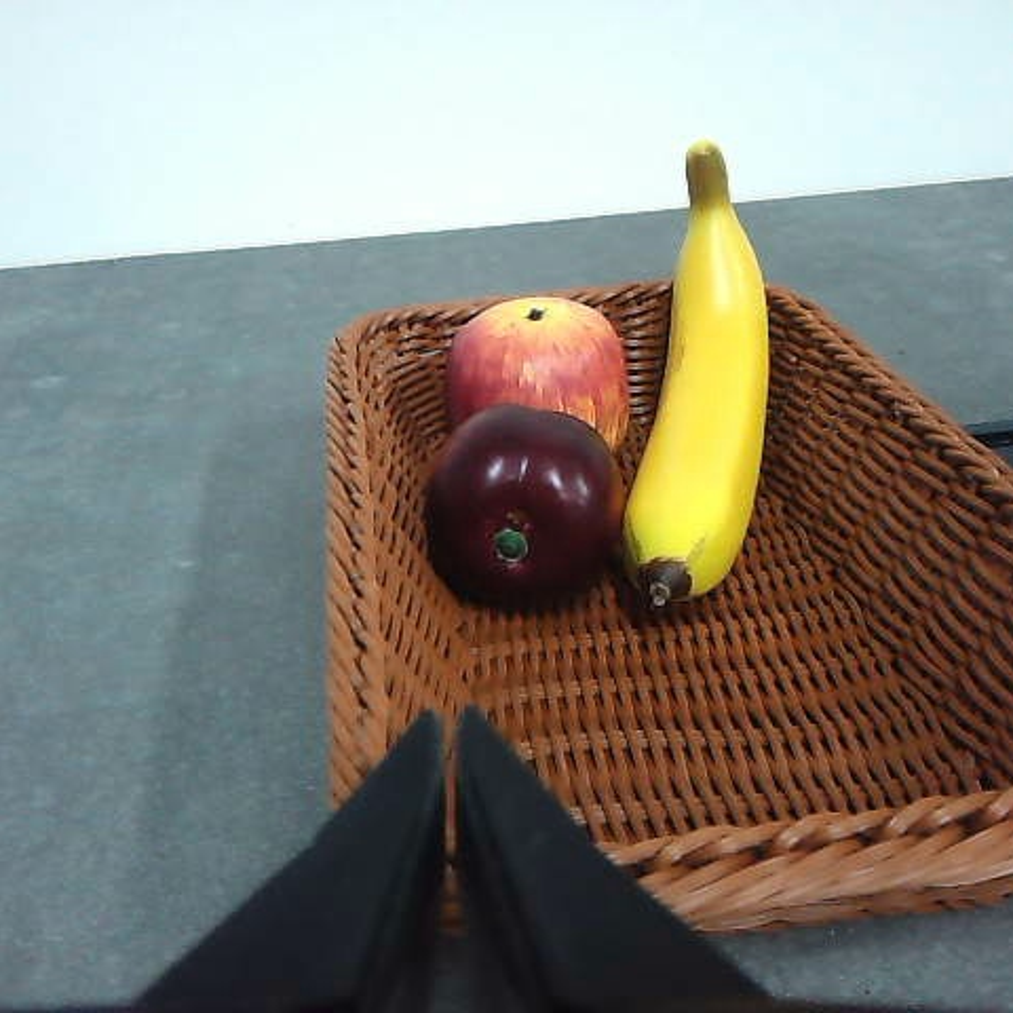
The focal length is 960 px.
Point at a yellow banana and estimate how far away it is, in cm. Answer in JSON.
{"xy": [691, 501], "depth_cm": 29.7}
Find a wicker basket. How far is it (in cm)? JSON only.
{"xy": [864, 729], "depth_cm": 26.8}
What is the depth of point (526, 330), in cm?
34.5
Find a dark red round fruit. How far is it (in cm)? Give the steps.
Pixel: (526, 494)
Opposite edges: (508, 603), (540, 410)
Span in the image = sqrt((540 - 508)^2 + (603 - 410)^2) = 196 px
True span ≈ 6.3 cm
Depth = focal length * true span / span in the image = 960 * 6.3 / 196 = 30.9 cm
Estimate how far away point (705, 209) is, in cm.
37.9
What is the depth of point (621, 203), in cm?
72.2
